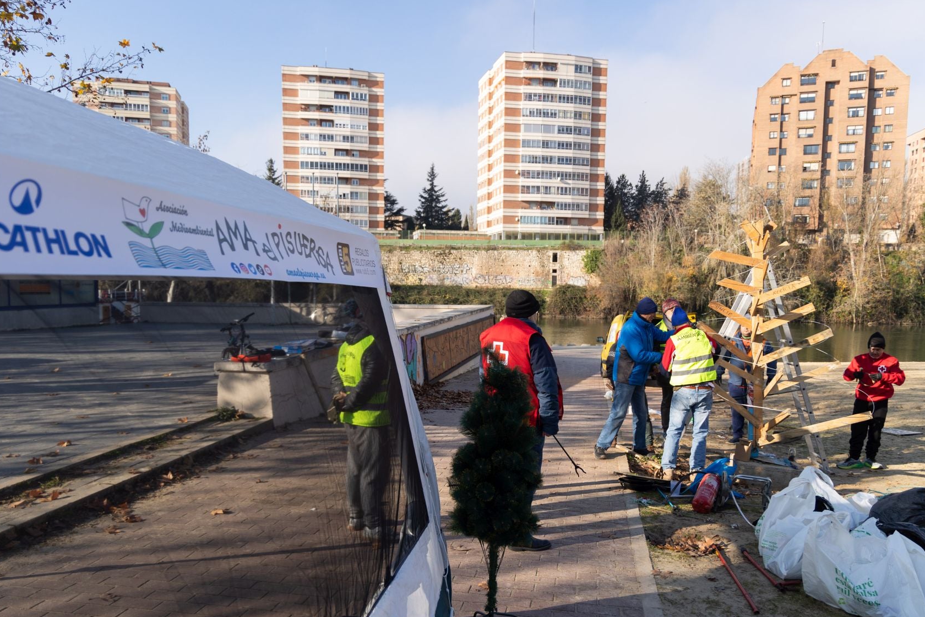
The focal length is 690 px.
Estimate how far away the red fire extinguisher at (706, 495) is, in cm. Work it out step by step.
Edges: (715, 474), (700, 513)
Physical size ≈ 41.0 cm
Apparent size = √((715 − 700)² + (513 − 474)²) = 42 px
Depth = focal length × physical size ÷ apparent size = 690 × 41.0 ÷ 42 = 673.6 cm
